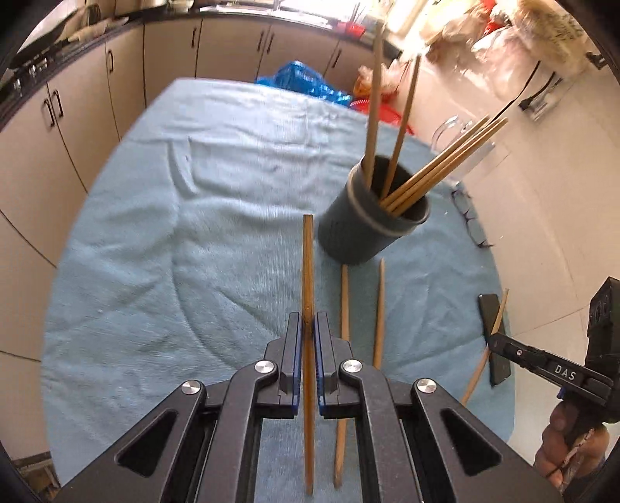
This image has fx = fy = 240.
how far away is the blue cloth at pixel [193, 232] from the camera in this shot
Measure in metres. about 0.222 metres
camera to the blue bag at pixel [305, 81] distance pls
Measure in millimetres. about 635 millimetres
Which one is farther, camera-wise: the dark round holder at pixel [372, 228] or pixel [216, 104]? pixel [216, 104]
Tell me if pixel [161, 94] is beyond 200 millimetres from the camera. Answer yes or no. yes
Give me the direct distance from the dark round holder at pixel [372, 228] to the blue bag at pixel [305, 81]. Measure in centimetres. about 71.2 centimetres
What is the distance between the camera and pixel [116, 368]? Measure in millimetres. about 140 millimetres
